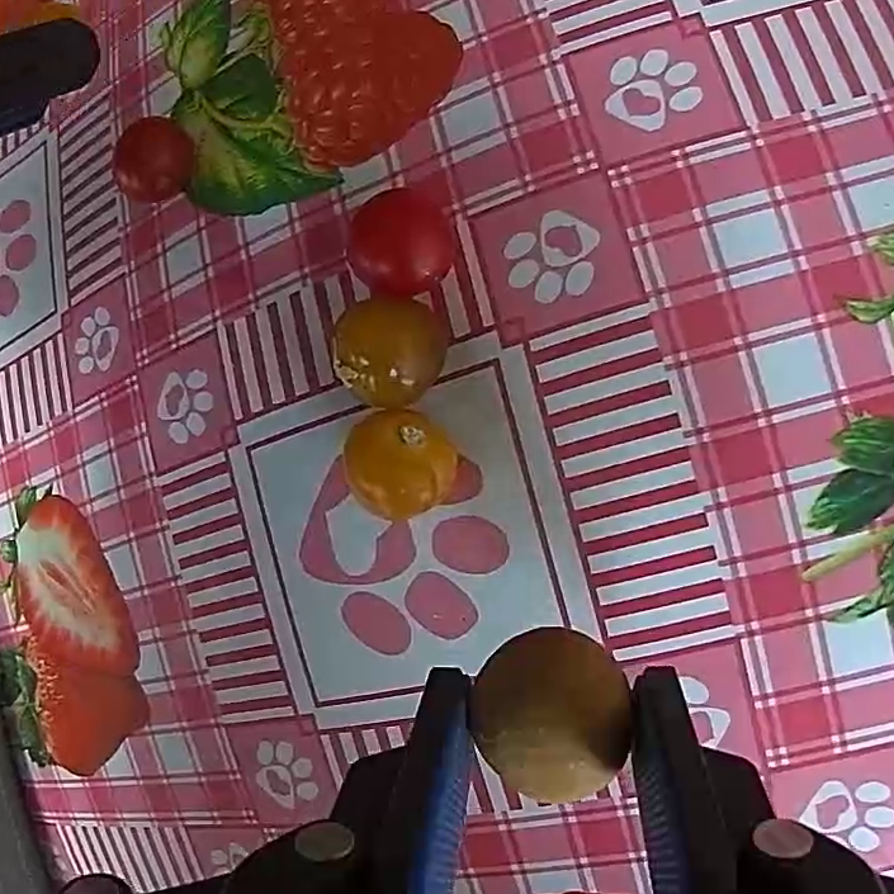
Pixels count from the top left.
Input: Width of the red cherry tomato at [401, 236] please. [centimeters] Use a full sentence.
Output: To grasp the red cherry tomato at [401, 236], the gripper must open about 2.0 centimetres.
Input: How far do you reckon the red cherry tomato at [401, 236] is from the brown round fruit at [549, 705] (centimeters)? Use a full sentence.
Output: A straight line from the red cherry tomato at [401, 236] to the brown round fruit at [549, 705] would be 8.9 centimetres long.
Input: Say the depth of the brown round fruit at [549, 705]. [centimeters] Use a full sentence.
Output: The estimated depth of the brown round fruit at [549, 705] from the camera is 10.8 centimetres.
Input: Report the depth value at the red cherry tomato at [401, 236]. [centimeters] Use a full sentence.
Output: Seen from the camera, the red cherry tomato at [401, 236] lies at a depth of 13.9 centimetres.
